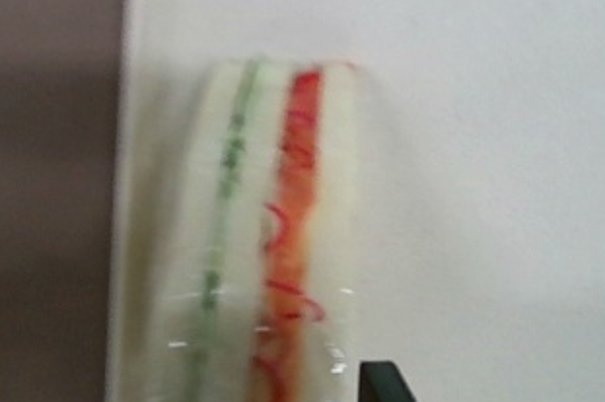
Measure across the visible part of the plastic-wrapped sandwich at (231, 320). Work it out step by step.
True span ≈ 5.3 cm
Edges: (150, 314), (344, 330)
Apparent span = √((344 - 150)² + (330 - 314)²) = 195 px
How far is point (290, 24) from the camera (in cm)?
24.9
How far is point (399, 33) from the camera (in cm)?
24.7
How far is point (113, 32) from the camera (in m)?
0.258
